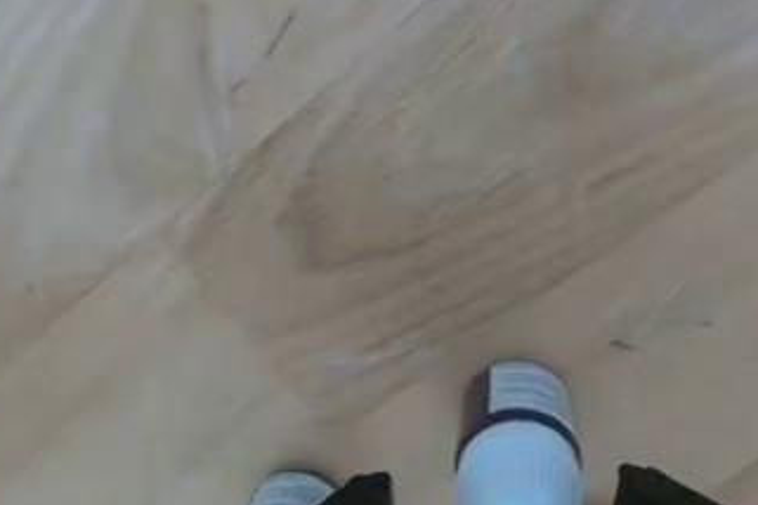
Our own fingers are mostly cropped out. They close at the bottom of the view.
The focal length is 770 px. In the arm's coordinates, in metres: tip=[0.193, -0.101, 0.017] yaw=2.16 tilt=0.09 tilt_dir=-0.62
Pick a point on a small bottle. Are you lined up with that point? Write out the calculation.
Small bottle: pixel (518, 451)
Where the gripper would land: (497, 487)
Error right in the picture ~ 0.003 m
Error up in the picture ~ 0.009 m
Picture right, in the arm's axes = (cos(yaw), sin(yaw)) = (cos(2.16), sin(2.16)) = (-0.556, 0.831)
Picture up, in the arm's axes = (-sin(yaw), cos(yaw)) = (-0.831, -0.556)
Move = error right * picture right + error up * picture up = 0.003 * (-0.556, 0.831) + 0.009 * (-0.831, -0.556) = (-0.009, -0.003) m
Goal = tip + move = (0.193, -0.101) + (-0.009, -0.003) = (0.184, -0.104) m
Length of the move = sqrt((-0.009)**2 + (-0.003)**2) = 0.009 m
Lined up (within 0.02 m)? 0.009 < 0.02, so yes
